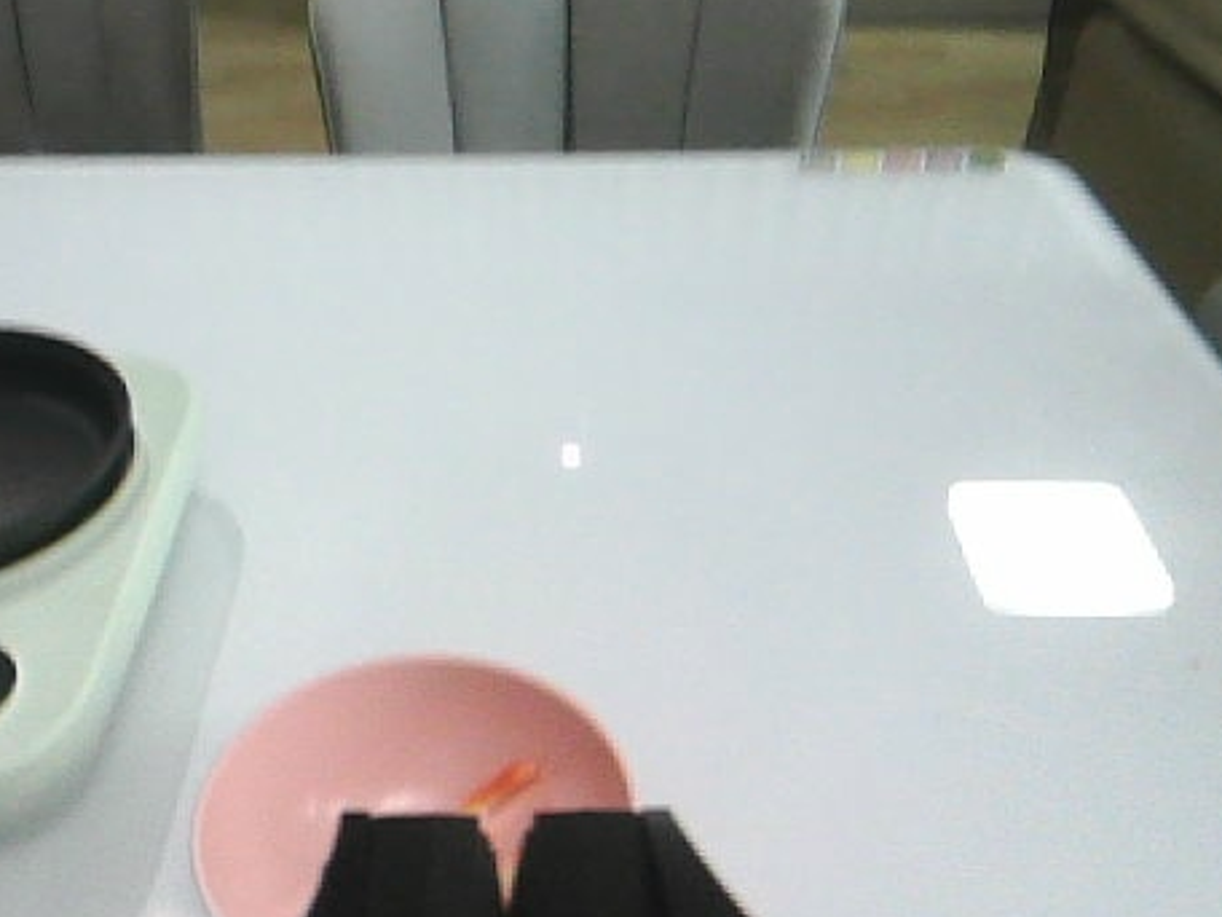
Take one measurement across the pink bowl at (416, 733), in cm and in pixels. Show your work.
Physical size ≈ 13.3 cm
Opposite edges: (194, 859), (592, 720)
Size in the image = √((592 - 194)² + (859 - 720)²) = 422 px
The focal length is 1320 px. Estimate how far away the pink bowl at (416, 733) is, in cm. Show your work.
Distance from the camera = focal length · physical size / size in the image = 1320 · 13.3 / 422 = 41.6 cm
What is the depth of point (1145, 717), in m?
0.501
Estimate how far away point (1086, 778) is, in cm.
48.0
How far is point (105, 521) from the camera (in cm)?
50.7
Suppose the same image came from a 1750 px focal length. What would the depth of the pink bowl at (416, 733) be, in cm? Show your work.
Distance from the camera = focal length · physical size / size in the image = 1750 · 13.3 / 422 = 55.2 cm
